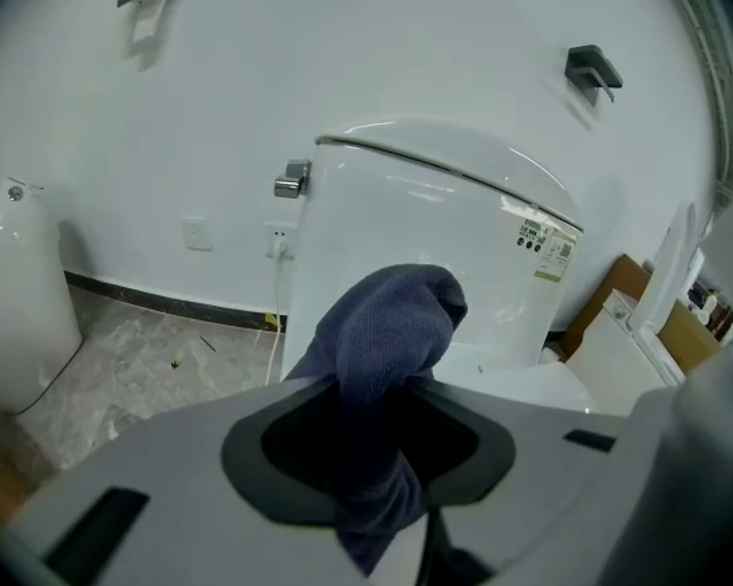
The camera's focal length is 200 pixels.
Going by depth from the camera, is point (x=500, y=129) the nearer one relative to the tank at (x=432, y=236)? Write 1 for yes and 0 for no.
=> 0
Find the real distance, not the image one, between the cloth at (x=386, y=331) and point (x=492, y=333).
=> 242 millimetres
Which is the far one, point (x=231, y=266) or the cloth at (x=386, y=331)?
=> point (x=231, y=266)
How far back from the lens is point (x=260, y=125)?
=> 313 millimetres
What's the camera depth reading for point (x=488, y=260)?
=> 210 millimetres
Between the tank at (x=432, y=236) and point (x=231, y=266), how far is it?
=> 560 millimetres
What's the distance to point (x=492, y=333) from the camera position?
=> 257 millimetres
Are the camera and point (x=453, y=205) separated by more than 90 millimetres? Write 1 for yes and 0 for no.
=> 1
